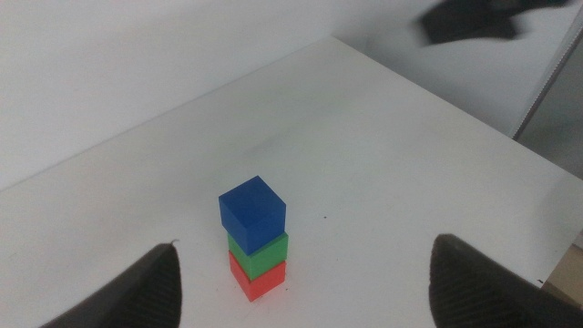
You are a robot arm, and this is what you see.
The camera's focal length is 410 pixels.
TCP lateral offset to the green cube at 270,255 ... Left by 1.1 in.
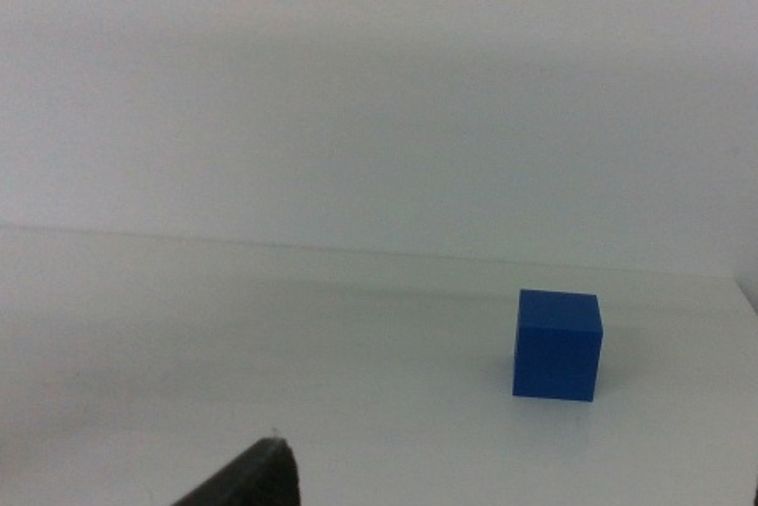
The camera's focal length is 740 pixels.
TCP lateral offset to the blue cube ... Right by 1.4 in.
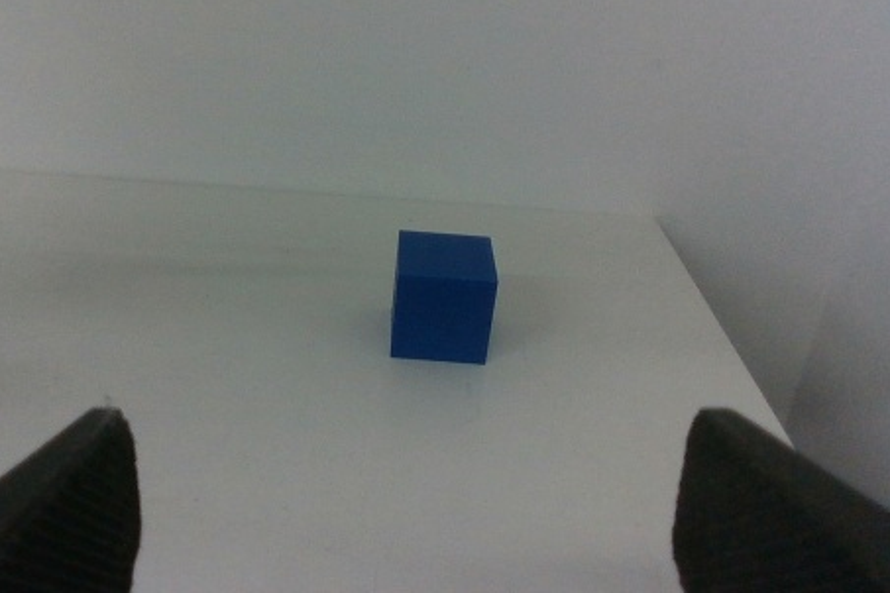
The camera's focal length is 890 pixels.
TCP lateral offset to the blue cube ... Right by 1.4 in.
